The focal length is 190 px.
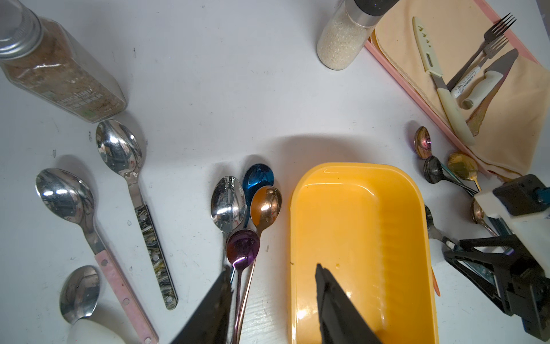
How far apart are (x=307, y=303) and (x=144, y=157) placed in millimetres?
272

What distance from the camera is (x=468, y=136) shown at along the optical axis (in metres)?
0.317

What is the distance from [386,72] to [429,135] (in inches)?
4.67

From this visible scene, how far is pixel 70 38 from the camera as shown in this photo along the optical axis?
0.172 metres

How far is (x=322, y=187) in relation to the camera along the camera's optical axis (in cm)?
27.3

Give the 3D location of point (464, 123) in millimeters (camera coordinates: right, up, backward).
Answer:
(315, 71, -317)

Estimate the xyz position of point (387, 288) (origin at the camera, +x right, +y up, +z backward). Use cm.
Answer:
(15.6, -15.3, -26.3)

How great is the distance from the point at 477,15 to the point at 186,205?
2.017 ft

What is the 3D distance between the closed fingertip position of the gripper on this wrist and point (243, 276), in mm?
171

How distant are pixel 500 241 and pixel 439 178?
0.347 feet

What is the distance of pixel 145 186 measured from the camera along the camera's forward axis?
0.780ft

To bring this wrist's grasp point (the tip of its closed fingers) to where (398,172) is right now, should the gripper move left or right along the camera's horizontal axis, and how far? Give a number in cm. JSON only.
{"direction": "right", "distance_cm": 14.8}

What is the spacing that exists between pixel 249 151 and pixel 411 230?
22.5 cm

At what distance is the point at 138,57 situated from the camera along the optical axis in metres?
0.257

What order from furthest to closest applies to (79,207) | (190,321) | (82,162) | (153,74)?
(153,74)
(82,162)
(79,207)
(190,321)

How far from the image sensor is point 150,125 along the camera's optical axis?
0.248 m

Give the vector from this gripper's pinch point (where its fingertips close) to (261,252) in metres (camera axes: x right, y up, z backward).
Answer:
(-0.016, -0.051, -0.155)

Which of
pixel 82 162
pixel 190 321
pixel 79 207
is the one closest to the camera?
pixel 190 321

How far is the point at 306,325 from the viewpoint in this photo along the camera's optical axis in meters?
0.247

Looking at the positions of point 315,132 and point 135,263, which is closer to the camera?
point 135,263

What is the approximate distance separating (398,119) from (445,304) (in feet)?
0.891

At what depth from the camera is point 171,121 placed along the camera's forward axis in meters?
0.253

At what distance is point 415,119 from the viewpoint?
1.061 feet

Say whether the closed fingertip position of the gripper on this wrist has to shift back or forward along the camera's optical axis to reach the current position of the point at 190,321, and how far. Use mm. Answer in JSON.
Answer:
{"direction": "back", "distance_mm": 32}

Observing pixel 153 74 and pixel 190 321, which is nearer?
pixel 190 321

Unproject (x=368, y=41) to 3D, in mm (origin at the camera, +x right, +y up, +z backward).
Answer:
(154, 193, -313)
